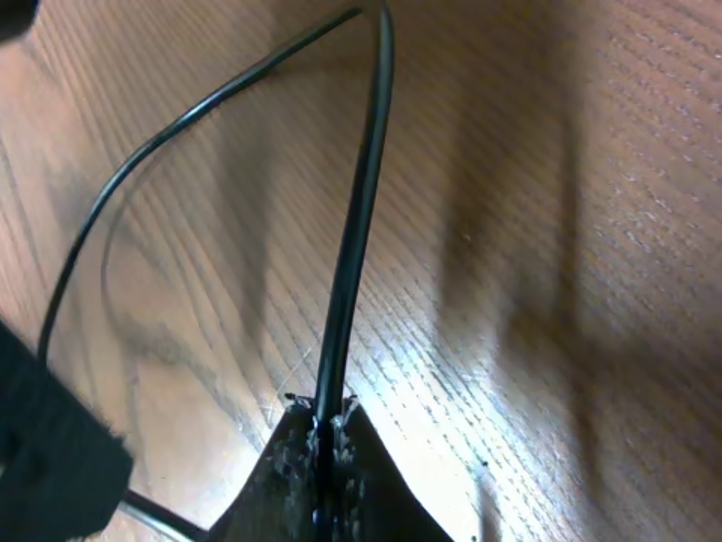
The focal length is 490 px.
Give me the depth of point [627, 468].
0.117 meters
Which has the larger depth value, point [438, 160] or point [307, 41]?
point [307, 41]
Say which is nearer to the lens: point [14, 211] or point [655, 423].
point [655, 423]
